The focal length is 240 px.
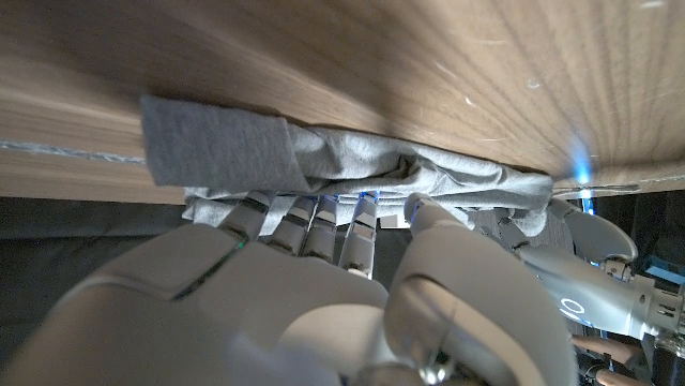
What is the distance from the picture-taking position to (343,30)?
0.07 m

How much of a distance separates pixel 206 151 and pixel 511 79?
0.12 meters

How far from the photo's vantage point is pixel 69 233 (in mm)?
322

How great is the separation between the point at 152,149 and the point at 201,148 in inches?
0.66

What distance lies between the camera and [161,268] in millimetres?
61

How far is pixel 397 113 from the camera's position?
11.8cm

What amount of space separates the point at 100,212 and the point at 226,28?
42.2cm

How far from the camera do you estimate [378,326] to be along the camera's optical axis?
5.8 centimetres

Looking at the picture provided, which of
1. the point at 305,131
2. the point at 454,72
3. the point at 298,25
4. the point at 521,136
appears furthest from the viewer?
the point at 521,136

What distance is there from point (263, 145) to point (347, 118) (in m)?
0.04

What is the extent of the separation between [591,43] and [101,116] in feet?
0.64

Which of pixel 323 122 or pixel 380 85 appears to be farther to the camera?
pixel 323 122

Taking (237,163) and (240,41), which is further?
(237,163)

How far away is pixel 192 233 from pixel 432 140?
0.441 ft

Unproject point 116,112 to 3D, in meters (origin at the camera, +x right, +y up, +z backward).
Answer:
(-0.102, 0.037, -0.108)

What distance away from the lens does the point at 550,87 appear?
0.330 ft

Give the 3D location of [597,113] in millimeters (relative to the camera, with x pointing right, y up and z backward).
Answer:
(136, 42, -125)

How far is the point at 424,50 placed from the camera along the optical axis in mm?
77

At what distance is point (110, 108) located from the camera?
0.10 meters

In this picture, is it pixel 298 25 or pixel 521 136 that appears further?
pixel 521 136

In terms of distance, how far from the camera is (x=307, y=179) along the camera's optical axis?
0.12 m

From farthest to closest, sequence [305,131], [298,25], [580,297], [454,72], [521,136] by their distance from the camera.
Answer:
[580,297], [521,136], [305,131], [454,72], [298,25]

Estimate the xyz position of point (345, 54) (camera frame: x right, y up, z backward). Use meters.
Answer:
(0.002, 0.044, -0.078)
